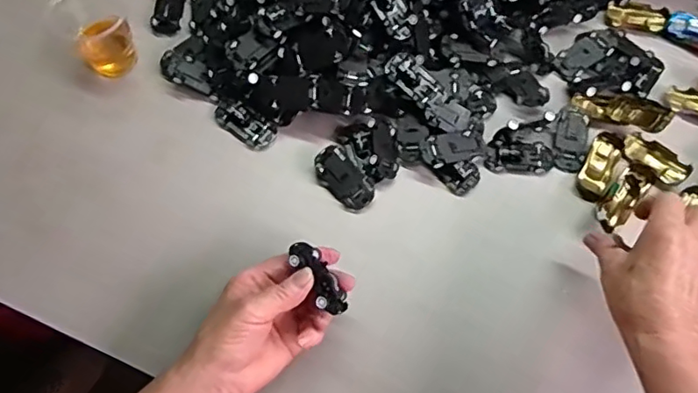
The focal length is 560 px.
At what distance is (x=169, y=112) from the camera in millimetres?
542

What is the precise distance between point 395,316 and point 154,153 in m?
0.268

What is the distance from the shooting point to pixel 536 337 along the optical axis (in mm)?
471

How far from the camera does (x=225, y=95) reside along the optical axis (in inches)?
21.75

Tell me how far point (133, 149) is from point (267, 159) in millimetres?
127

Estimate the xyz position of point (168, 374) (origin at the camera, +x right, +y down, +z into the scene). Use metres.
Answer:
(-0.128, 0.126, 0.396)

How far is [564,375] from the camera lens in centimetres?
45.9

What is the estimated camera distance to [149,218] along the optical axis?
51.1 cm

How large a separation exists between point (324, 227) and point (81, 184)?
0.769 ft

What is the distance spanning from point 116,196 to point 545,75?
0.440 metres

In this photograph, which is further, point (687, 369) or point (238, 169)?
point (238, 169)

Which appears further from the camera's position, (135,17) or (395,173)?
(135,17)

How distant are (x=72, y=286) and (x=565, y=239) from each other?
1.444ft

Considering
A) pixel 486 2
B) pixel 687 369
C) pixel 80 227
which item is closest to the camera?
pixel 687 369

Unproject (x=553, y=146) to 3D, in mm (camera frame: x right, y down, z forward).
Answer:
(197, -49, 537)

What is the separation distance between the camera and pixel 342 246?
499 mm

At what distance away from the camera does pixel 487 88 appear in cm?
56.0

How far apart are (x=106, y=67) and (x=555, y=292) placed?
47.8 cm

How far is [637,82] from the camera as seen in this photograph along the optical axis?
565mm

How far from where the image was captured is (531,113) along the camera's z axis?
55.0cm

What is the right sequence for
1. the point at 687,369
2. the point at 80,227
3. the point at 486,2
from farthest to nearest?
the point at 486,2, the point at 80,227, the point at 687,369

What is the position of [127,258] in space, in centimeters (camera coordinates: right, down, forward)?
(-19.8, 5.5, 50.0)

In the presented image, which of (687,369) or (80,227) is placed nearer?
(687,369)
